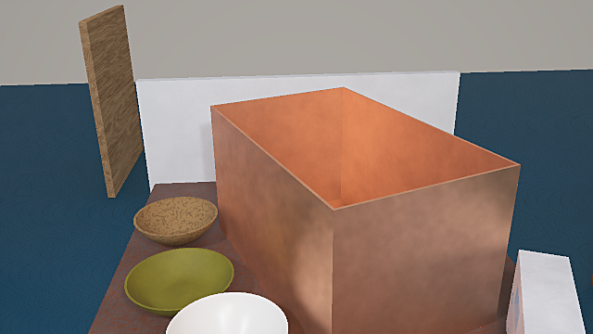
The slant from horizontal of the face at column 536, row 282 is 0 degrees.
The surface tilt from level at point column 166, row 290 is 1 degree.
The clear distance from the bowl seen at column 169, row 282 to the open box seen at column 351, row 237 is 3.4 cm.
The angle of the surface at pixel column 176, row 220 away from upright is 50 degrees.
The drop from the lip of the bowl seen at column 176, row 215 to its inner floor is 4.3 cm.
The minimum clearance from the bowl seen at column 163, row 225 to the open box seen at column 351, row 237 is 0.5 cm.
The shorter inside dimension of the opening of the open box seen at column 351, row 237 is 23.4 cm.
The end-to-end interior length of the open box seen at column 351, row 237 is 38.6 cm.
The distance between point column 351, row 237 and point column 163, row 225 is 46.8 cm.
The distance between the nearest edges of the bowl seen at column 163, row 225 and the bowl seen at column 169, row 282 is 2.5 cm.
